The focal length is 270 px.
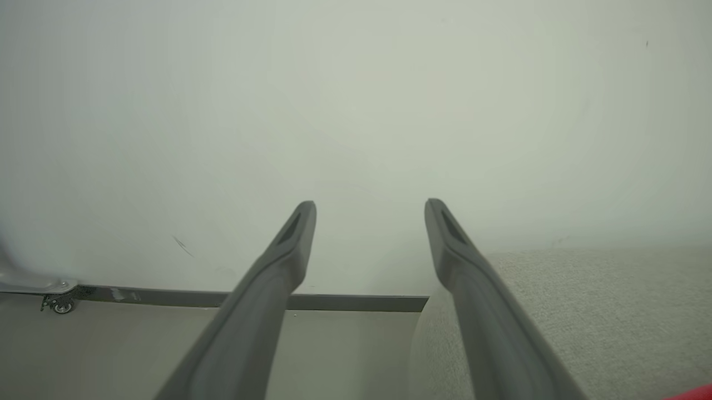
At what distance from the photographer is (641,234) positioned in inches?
23.91

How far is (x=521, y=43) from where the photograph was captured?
1.428ft

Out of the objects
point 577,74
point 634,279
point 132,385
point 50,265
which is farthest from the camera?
point 50,265

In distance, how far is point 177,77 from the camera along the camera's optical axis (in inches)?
18.55

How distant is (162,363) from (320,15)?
738mm

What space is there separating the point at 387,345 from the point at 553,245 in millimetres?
448

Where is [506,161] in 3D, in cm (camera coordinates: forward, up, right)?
(53.5, 11.8, 29.1)

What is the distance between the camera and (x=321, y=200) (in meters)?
0.58

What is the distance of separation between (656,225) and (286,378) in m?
0.88

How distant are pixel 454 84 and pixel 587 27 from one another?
8.70 inches

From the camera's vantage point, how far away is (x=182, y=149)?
0.53 metres

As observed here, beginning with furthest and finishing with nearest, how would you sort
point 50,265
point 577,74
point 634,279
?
point 50,265 > point 577,74 > point 634,279

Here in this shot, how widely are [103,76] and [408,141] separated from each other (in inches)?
22.13

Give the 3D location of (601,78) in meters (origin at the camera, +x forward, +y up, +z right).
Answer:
(0.453, 0.248, 0.418)

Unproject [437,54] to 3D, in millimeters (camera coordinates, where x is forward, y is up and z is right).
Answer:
(447, 276, 132)

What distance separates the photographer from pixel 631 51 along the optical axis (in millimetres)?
432

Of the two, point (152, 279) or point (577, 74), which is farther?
point (152, 279)

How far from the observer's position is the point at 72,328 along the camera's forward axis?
632 millimetres

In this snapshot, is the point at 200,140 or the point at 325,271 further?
the point at 325,271

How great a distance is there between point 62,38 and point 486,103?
750 millimetres

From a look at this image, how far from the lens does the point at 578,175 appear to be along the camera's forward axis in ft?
1.78

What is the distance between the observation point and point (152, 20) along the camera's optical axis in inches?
16.94

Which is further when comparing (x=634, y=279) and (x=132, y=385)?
(x=132, y=385)
